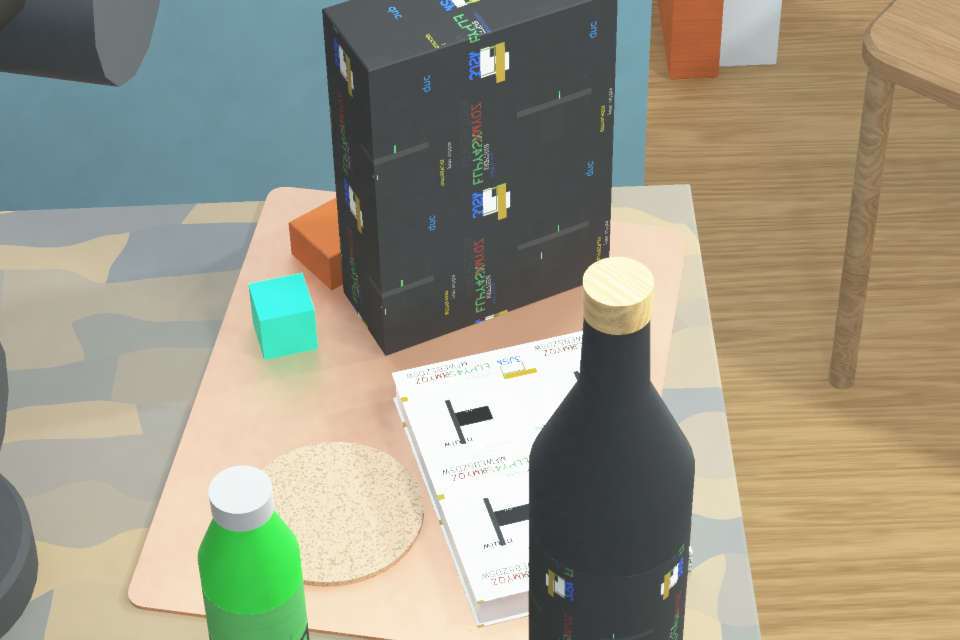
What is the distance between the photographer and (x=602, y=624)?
1122mm

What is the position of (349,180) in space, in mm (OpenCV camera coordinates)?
(-74, -79, 1357)

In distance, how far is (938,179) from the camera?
9.253 ft

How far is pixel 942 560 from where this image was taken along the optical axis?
7.920 feet

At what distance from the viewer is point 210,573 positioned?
1.153m

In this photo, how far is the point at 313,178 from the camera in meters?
1.934

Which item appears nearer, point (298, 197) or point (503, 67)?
point (503, 67)

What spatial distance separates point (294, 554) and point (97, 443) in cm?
24.6

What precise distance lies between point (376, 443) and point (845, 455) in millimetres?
1238

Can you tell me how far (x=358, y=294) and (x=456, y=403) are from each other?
0.108 meters

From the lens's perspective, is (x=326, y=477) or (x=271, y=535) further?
(x=326, y=477)

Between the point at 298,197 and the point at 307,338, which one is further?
the point at 298,197

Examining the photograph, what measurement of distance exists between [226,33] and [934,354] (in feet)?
3.537

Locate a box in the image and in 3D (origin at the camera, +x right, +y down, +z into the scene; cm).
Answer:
(468,155), at (-0.6, -9.1, 133.2)

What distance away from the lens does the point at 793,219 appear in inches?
109.25

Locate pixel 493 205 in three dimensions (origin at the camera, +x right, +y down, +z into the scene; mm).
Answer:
(8, -65, 1367)

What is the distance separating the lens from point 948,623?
2358 millimetres

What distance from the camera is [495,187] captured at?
1.359 metres
